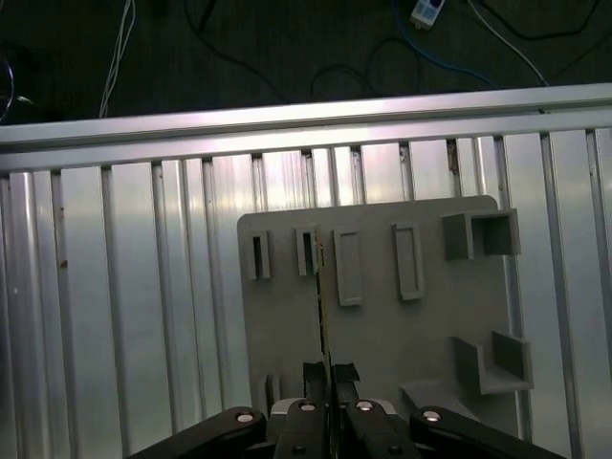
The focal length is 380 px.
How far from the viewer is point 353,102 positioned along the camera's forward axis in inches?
12.10

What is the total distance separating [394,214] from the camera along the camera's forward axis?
0.978 ft

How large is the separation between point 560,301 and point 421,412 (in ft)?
0.869

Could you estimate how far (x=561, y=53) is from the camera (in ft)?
3.923

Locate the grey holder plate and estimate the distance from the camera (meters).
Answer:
(382,316), 0.295 meters

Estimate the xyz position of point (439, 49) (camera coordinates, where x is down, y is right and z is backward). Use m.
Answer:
(-0.579, 0.418, -1.175)

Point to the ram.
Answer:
[322, 297]

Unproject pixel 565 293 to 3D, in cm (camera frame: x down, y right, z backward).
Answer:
(4.8, 21.3, -30.7)

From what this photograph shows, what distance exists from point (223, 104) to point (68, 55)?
1.640 ft

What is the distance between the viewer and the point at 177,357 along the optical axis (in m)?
0.297

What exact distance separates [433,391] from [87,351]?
0.883ft

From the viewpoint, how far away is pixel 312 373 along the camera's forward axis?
0.149 metres

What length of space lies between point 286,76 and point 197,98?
278mm

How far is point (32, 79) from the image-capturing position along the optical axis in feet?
3.729

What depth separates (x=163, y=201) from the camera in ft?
0.997

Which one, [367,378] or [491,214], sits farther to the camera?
[367,378]

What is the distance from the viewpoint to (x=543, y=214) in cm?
31.0

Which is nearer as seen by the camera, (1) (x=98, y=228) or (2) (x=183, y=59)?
(1) (x=98, y=228)

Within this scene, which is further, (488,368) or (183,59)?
(183,59)
